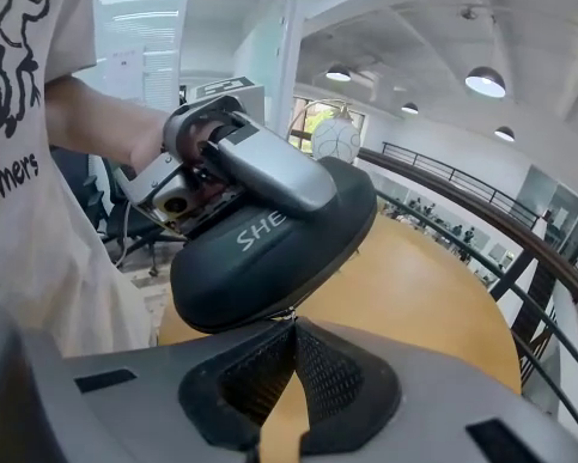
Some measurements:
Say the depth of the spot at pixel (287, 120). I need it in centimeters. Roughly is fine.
166 centimeters

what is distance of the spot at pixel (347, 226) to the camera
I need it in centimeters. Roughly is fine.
11 centimeters

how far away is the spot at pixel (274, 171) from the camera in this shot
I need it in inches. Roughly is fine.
4 inches

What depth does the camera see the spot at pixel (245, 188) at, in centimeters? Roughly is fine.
12 centimeters

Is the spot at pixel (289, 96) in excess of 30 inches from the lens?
yes

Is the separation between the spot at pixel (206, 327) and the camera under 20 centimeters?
yes

